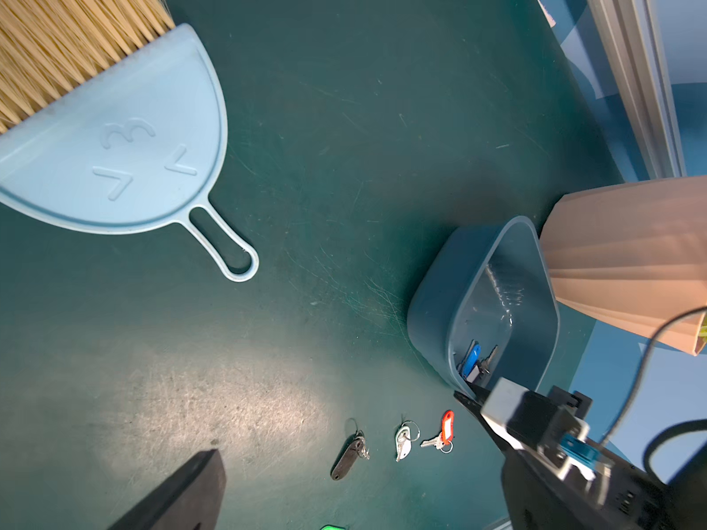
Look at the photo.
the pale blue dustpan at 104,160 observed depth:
160 millimeters
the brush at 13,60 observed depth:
138 millimeters
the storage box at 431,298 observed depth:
277 millimeters
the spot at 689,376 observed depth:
544 millimeters
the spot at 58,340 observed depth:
167 millimeters
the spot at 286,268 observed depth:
230 millimeters
